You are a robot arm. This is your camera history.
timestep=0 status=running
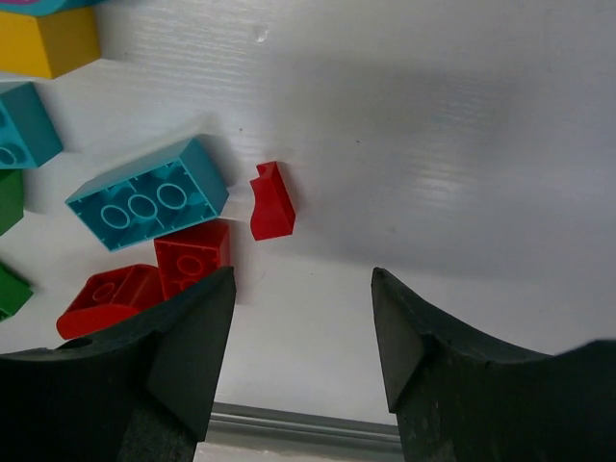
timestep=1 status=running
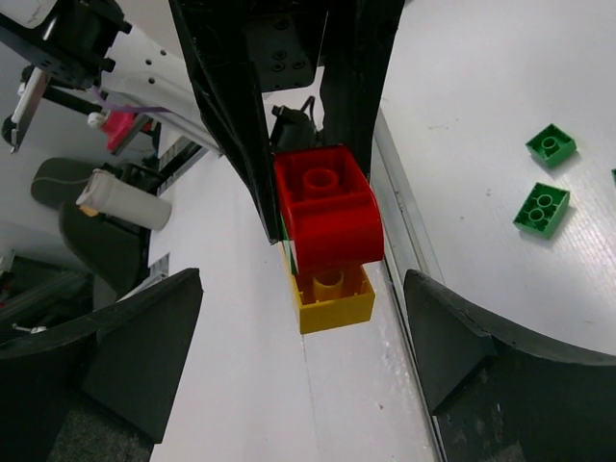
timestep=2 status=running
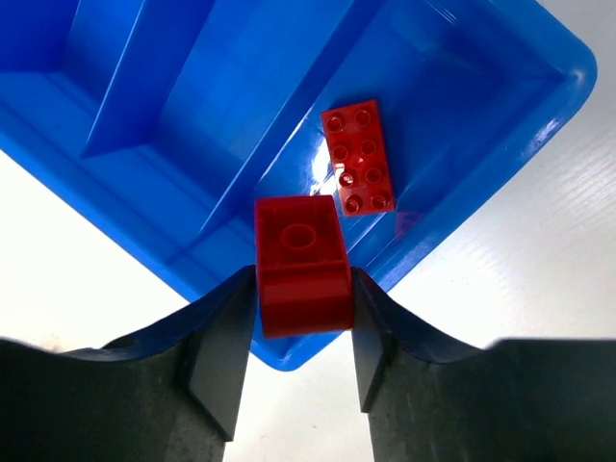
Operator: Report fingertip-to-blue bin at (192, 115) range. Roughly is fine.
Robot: roughly 16 centimeters
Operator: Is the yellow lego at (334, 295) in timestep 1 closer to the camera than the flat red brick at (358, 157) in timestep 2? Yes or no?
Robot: yes
